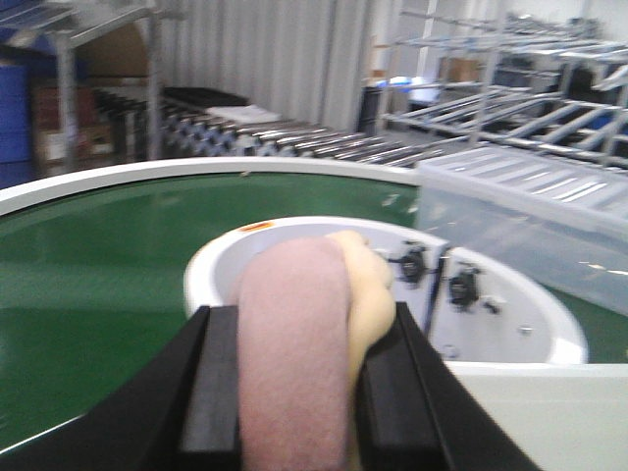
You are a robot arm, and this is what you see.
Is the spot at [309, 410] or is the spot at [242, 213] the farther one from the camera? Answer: The spot at [242, 213]
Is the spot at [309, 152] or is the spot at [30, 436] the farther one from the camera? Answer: The spot at [309, 152]
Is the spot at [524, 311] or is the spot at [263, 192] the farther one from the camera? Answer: The spot at [263, 192]
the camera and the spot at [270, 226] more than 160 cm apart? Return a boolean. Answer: False
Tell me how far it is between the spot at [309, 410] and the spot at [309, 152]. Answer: Approx. 203.7 cm
